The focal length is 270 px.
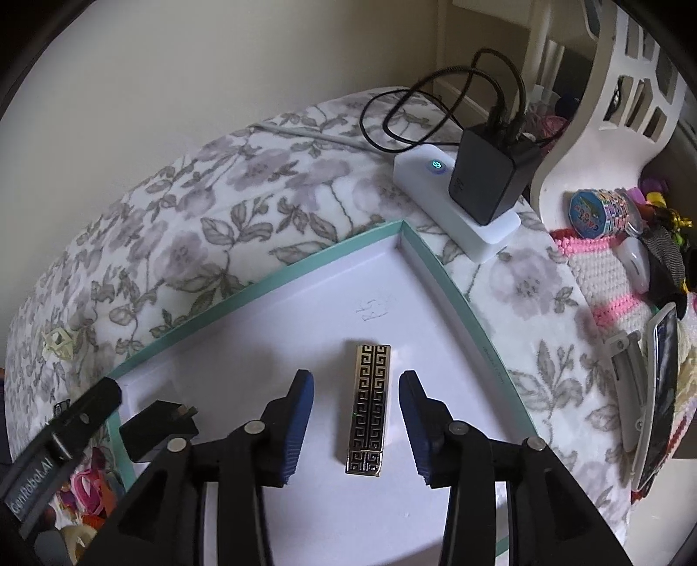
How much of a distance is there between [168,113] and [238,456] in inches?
17.59

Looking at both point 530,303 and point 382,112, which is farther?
point 382,112

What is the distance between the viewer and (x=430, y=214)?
0.211 meters

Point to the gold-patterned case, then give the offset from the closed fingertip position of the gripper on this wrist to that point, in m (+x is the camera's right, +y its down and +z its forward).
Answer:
(368, 409), offset (0.008, 0.023, 0.018)

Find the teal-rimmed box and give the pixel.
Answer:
(261, 278)

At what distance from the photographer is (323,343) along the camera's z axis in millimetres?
181

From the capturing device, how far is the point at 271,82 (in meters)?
0.282

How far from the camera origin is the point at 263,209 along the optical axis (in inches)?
9.16

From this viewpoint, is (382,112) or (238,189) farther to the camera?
(382,112)

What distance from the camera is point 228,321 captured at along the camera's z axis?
7.26 inches

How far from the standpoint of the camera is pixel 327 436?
0.519 ft

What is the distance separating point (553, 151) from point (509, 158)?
11.7 centimetres

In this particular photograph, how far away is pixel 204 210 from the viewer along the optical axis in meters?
0.244

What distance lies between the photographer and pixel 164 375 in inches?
7.11

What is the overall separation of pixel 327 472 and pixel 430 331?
117 mm

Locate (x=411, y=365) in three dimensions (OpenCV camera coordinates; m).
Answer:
(0.038, 0.038, 0.171)

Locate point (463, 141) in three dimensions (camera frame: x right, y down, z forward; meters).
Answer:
(0.068, -0.102, 0.133)

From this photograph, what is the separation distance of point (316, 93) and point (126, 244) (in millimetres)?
357

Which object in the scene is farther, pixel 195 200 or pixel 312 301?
pixel 195 200
